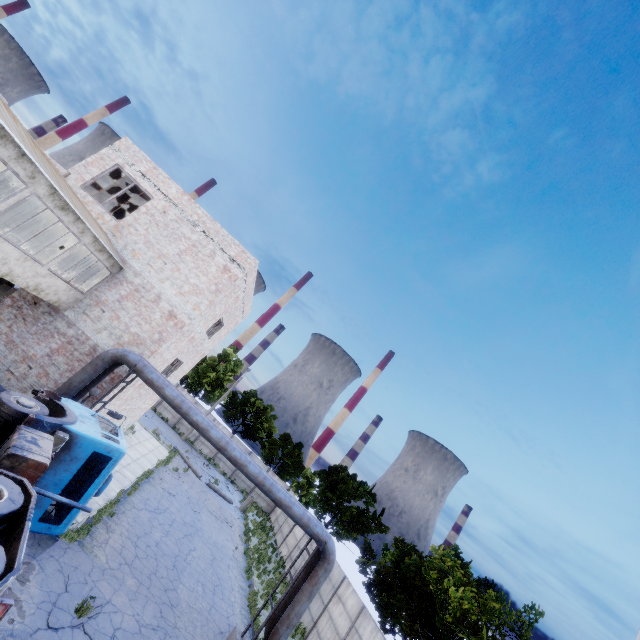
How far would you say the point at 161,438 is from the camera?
95.1 feet

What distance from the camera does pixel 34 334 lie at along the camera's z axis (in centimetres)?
1374

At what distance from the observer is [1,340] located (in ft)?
44.0

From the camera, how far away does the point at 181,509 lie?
63.8ft

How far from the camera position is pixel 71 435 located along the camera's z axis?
924 centimetres

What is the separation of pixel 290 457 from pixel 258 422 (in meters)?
7.25

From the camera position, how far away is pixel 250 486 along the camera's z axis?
36.8 metres

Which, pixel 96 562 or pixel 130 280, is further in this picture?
pixel 130 280

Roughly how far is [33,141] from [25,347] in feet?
28.1

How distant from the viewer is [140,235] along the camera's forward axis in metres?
15.9

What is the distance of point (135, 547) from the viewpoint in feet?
42.2

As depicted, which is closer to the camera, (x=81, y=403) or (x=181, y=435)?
(x=81, y=403)

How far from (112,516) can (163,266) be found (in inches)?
437

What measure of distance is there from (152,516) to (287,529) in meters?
17.6

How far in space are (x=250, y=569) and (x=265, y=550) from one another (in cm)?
591

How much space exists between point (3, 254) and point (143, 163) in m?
9.34

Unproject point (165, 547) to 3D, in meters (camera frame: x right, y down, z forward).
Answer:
(-7.04, 10.36, 14.58)

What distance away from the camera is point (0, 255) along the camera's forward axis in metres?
9.75

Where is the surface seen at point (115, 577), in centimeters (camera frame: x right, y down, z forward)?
(-683, 861, 1070)

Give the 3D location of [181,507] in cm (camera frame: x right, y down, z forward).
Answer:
(-852, 1154, 1969)

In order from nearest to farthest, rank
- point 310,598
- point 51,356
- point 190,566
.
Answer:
1. point 310,598
2. point 51,356
3. point 190,566

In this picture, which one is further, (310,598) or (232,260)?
(232,260)

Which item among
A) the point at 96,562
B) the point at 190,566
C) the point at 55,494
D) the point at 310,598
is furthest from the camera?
the point at 190,566
